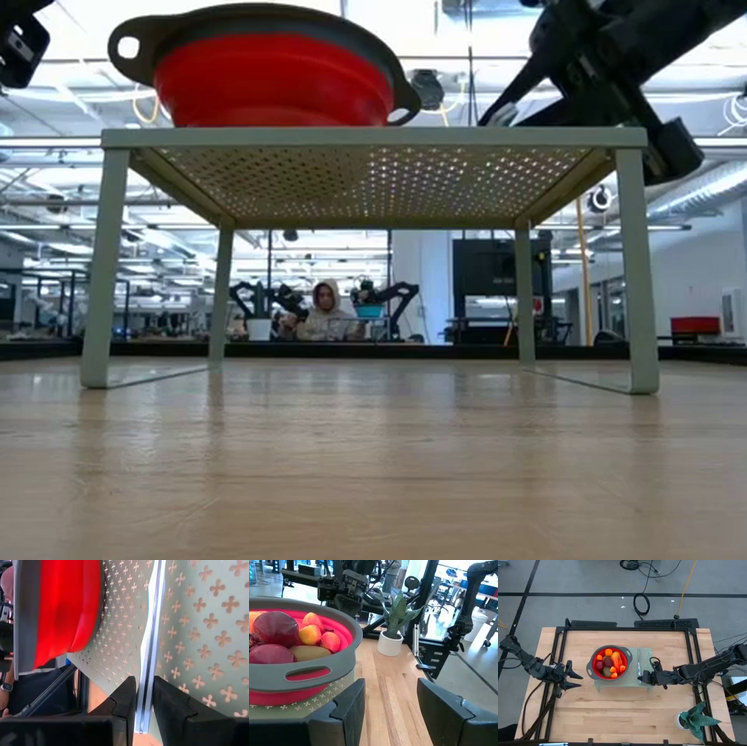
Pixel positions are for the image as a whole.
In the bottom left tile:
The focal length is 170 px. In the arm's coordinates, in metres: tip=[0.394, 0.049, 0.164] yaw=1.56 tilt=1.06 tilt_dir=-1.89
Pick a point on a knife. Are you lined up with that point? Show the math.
Knife: at (151, 621)
Where the gripper would land if lowered straight down: (158, 679)
Gap right in the image ~ 0.007 m, after correcting for the viewing angle (in raw pixels, the point is left of the landing spot)
Gap up in the image ~ 0.038 m
Image right, in the arm's axes = (cos(yaw), sin(yaw)) = (cos(1.56), sin(1.56)) = (0.011, 1.000)
Image up, in the arm's axes = (-sin(yaw), cos(yaw)) = (-1.000, 0.011)
Move = gap right * image right + gap up * image up = 0.007 * (0.011, 1.000) + 0.038 * (-1.000, 0.011) = (-0.038, 0.007) m
Target = tip + move = (0.394, 0.049) + (-0.038, 0.007) = (0.356, 0.056) m
Length of the move = sqrt((-0.038)**2 + 0.007**2) = 0.039 m
Lined up (within 0.02 m)? 0.039 >= 0.02, so no
